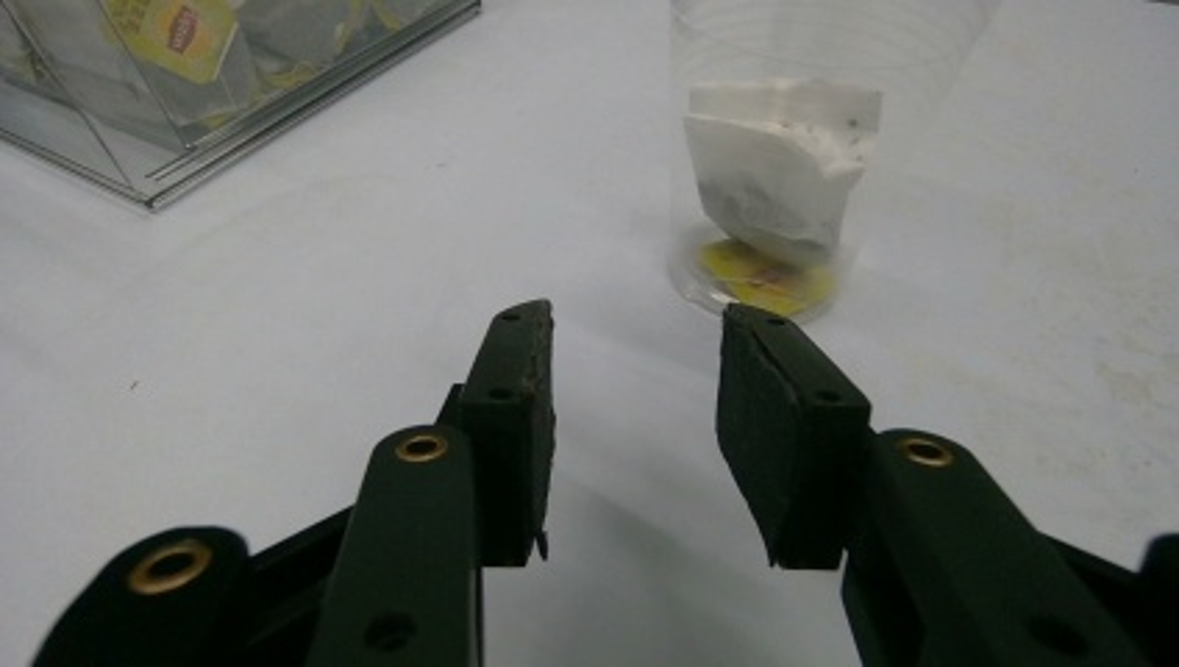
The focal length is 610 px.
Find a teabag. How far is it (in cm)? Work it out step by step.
Pixel: (774, 173)
Endpoints: (690, 156), (858, 180)
Size in the image = √((858 − 690)² + (180 − 156)²) = 170 px
Actual size ≈ 3.8 cm
Depth = focal length × actual size ÷ size in the image = 610 × 3.8 ÷ 170 = 13.6 cm
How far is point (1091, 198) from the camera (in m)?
0.198
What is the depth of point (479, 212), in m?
0.197
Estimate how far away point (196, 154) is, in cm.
20.9
